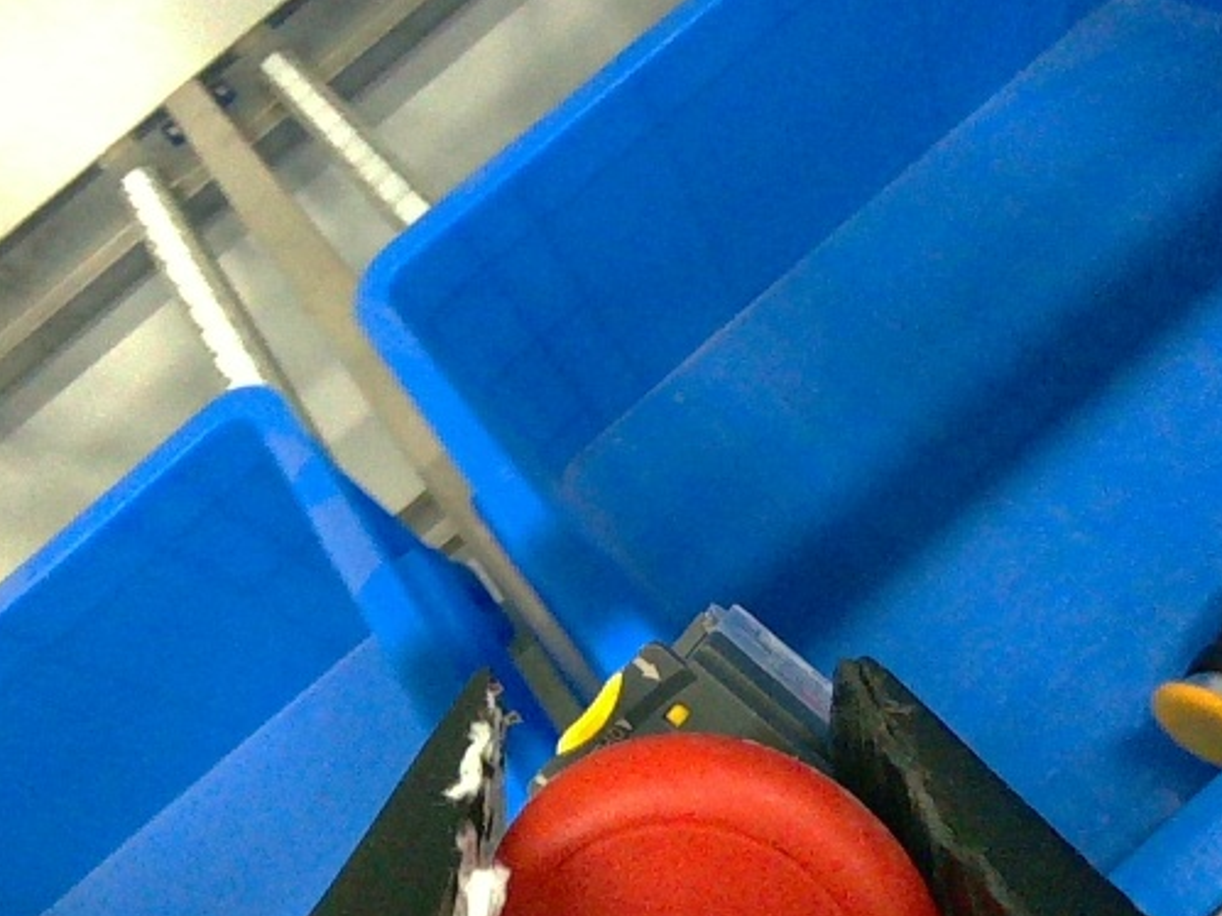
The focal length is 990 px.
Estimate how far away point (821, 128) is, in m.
0.455
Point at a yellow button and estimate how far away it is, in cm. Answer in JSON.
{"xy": [1210, 726], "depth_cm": 30.0}
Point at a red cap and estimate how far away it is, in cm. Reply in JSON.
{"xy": [704, 895], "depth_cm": 7.4}
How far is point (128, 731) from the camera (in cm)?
44.4
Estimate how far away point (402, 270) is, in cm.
37.8
